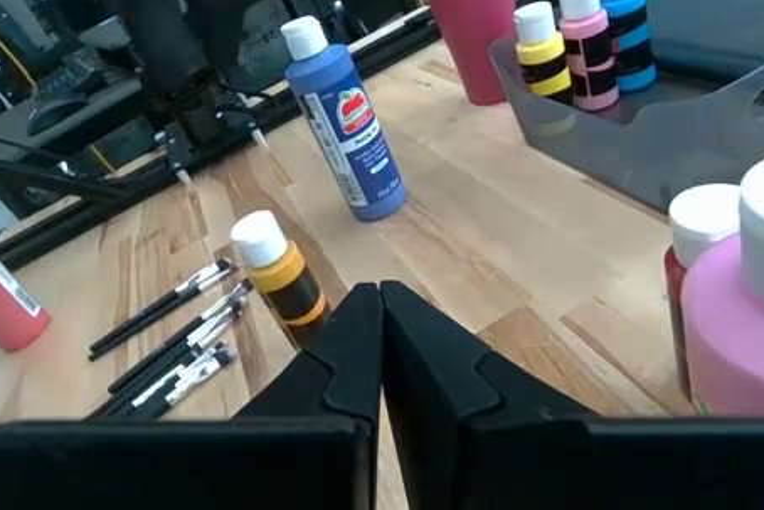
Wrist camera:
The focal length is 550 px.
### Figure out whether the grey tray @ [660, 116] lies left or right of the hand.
right

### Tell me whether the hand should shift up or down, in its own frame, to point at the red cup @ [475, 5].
up

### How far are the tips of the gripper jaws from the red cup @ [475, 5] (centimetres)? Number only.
42.9

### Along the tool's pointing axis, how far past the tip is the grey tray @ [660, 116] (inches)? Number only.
7.7

